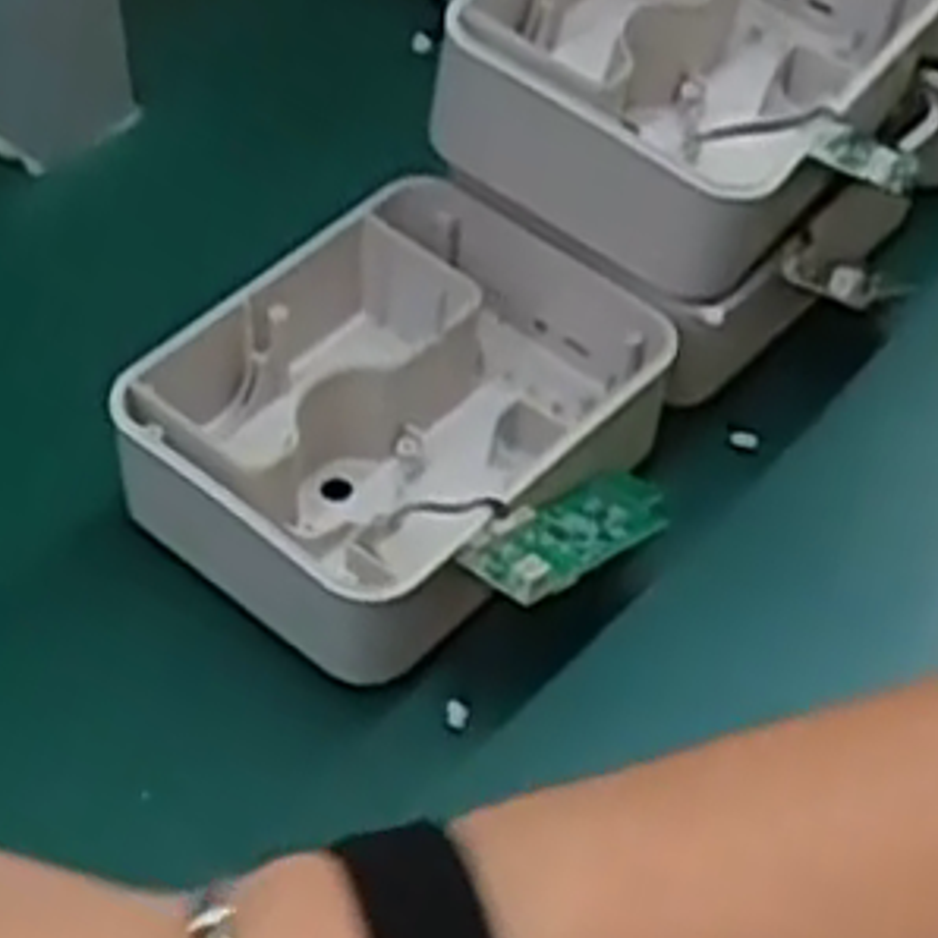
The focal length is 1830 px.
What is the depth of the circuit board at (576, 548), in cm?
46.4
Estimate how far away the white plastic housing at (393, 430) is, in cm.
49.0
